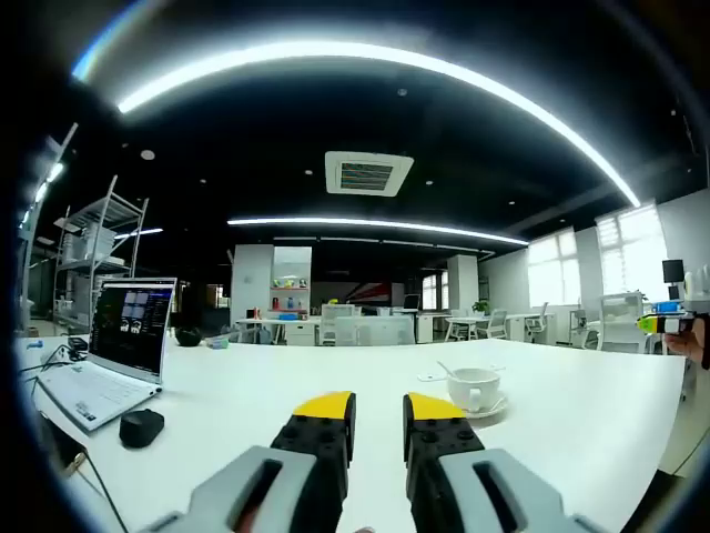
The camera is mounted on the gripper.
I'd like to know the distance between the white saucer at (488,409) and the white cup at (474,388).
2.4 in

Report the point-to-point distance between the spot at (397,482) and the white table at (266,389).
15.7 in

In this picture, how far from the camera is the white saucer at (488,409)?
13.2 in

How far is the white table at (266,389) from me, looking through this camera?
18.8 in

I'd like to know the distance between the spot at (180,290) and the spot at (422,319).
238.7 in

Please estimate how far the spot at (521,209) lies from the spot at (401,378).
161.6 in

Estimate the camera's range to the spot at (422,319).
232.2 in

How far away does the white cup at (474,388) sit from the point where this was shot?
13.2 in

